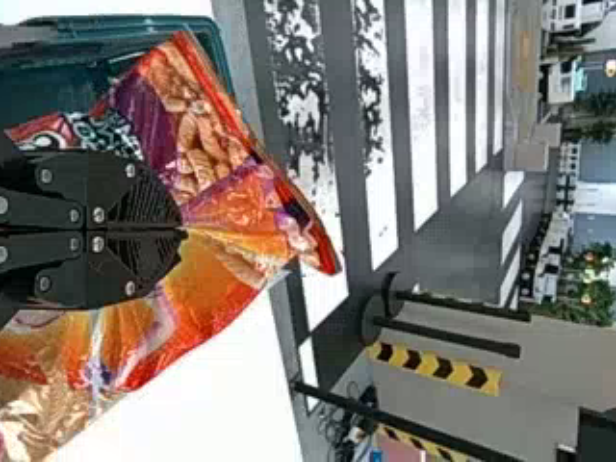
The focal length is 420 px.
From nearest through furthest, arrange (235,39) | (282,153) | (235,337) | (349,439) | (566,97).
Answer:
(235,337), (235,39), (282,153), (349,439), (566,97)

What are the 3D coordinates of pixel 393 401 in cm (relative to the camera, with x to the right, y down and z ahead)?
(56.4, 112.6, 274.4)

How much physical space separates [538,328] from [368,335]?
1.118m

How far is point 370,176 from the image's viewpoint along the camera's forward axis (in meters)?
2.510

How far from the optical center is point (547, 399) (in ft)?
7.105

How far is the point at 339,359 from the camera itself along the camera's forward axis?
7.911 feet

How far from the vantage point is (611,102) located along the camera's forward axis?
1090.8 centimetres

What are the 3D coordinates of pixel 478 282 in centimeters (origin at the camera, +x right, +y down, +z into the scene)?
(218.0, 65.6, 532.1)

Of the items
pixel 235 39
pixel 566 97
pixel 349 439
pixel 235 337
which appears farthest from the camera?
pixel 566 97

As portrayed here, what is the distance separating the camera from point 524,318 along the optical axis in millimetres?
2497

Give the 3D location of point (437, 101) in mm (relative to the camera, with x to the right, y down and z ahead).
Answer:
(1063, -1065, 3397)

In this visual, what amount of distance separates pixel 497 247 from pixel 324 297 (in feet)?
15.766

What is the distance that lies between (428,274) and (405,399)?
1.240m

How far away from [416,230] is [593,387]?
1.527m

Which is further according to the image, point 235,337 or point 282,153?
point 282,153

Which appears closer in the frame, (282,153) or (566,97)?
(282,153)

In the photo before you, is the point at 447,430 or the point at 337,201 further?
the point at 447,430

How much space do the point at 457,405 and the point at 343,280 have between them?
41.00 inches

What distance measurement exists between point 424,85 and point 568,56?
20.257ft

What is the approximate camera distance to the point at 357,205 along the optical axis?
7.901 feet

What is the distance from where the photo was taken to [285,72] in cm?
177.6

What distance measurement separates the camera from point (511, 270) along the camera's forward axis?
299.28 inches

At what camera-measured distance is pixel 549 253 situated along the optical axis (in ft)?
29.513
